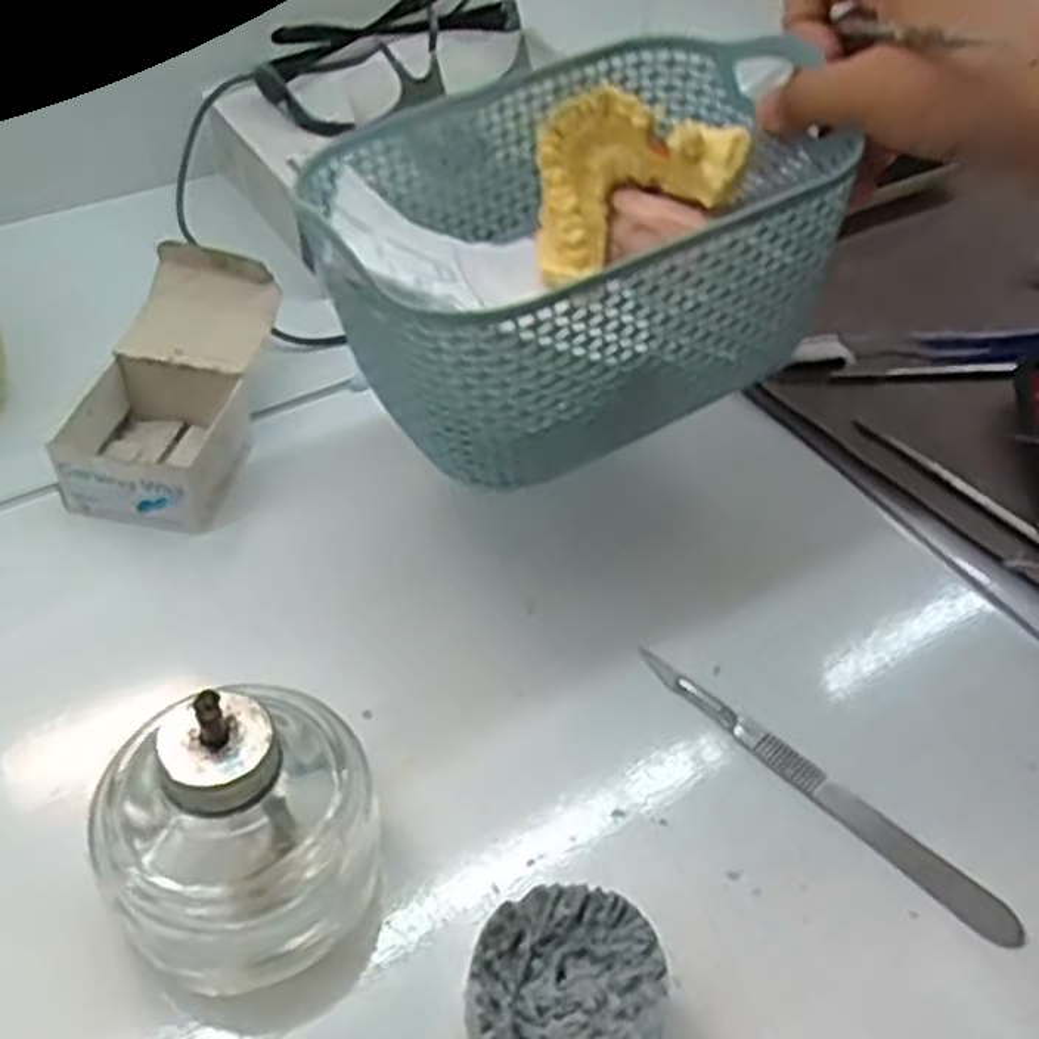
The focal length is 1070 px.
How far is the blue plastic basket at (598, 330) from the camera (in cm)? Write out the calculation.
Edge pixels: (358, 367), (864, 141)
Actual size ≈ 18.9 cm
Apparent size = √((864 − 358)² + (367 − 141)²) = 554 px
Depth = focal length × actual size / apparent size = 1070 × 18.9 / 554 = 36.5 cm
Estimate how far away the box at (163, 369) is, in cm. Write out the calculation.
Edge pixels: (246, 256), (105, 519)
Actual size ≈ 11.5 cm
Apparent size = √((246 − 105)² + (519 − 256)²) = 298 px
Depth = focal length × actual size / apparent size = 1070 × 11.5 / 298 = 41.3 cm
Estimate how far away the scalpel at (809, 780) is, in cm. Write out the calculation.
Edge pixels: (641, 656), (1025, 943)
Actual size ≈ 15.2 cm
Apparent size = √((1025 − 641)² + (943 − 656)²) = 479 px
Depth = focal length × actual size / apparent size = 1070 × 15.2 / 479 = 34.0 cm
